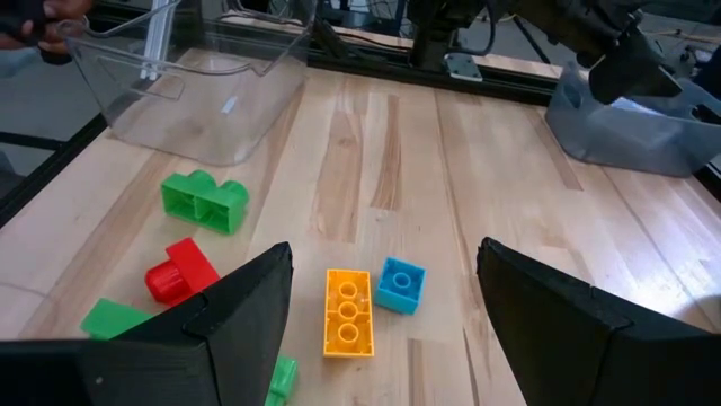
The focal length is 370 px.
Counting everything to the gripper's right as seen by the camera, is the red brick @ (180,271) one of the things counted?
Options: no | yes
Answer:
no
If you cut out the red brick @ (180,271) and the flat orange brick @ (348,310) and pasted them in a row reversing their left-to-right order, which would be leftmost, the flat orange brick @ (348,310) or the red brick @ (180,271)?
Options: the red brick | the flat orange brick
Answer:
the flat orange brick
